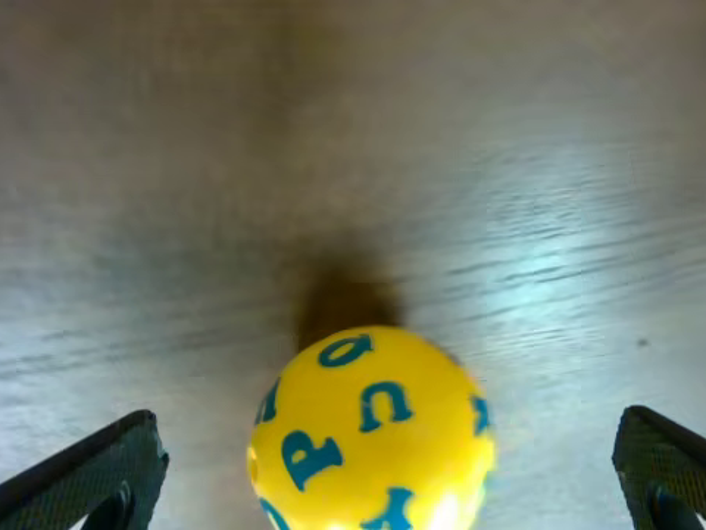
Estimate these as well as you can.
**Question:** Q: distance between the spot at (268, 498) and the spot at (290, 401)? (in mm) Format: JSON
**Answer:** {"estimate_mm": 21}

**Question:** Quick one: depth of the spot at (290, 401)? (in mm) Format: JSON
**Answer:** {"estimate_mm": 112}

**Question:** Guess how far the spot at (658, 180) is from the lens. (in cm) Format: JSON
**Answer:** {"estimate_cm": 14}

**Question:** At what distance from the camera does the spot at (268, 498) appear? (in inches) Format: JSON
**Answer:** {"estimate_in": 4}

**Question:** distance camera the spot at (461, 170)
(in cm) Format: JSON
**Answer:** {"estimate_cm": 13}

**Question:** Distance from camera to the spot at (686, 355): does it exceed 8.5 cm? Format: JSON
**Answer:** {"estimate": true}

